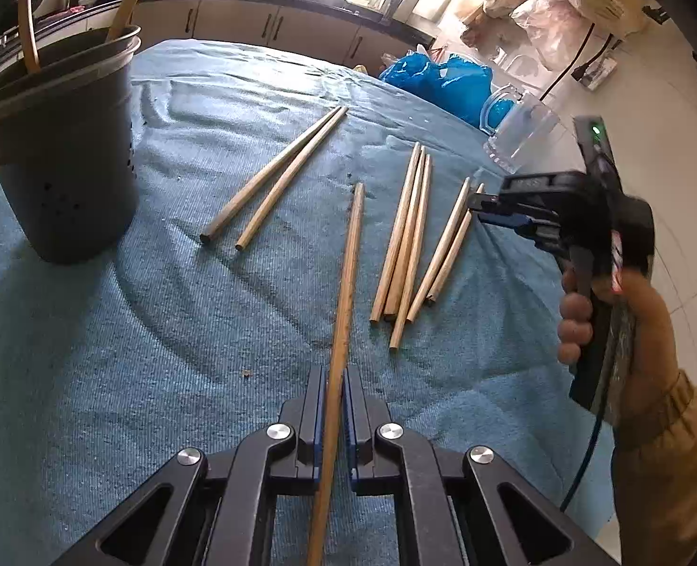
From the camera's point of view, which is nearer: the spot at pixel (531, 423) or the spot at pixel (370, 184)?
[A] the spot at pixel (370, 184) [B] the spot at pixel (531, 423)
B
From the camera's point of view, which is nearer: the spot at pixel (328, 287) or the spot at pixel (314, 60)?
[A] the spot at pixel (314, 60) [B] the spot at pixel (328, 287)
B
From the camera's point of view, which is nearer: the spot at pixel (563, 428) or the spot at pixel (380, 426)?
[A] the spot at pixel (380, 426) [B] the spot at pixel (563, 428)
A
